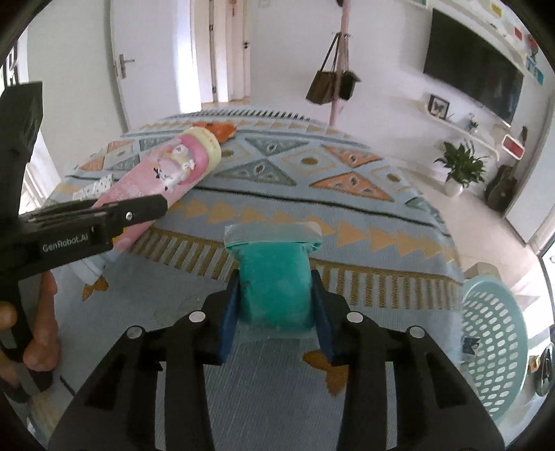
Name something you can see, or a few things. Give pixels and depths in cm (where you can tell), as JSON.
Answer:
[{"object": "teal bag", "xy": [274, 281], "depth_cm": 9.7}, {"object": "patterned tablecloth", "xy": [312, 173], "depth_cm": 21.0}, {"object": "pale green perforated basket", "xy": [493, 343]}]

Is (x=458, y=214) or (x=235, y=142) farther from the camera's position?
(x=458, y=214)

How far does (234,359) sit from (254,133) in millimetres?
261

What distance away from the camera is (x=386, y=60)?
3.368 ft

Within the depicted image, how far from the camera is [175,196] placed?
156 mm

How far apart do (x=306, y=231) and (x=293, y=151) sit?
0.152 meters

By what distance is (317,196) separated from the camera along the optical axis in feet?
0.621

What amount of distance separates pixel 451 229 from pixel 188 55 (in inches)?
110.95

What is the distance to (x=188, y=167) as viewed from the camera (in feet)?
0.511

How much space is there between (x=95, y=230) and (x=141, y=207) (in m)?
0.046

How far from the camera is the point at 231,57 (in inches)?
91.59

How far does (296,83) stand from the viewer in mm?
1360

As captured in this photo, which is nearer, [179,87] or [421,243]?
[421,243]

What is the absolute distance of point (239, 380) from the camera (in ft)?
0.308

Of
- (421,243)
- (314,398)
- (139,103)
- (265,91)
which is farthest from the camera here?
(265,91)

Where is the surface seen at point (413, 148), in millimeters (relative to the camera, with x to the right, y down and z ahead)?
(1155, -654, 1450)

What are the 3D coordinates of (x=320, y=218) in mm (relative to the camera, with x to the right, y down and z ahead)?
(36, -6, 172)

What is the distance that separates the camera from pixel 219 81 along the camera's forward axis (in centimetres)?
256.5
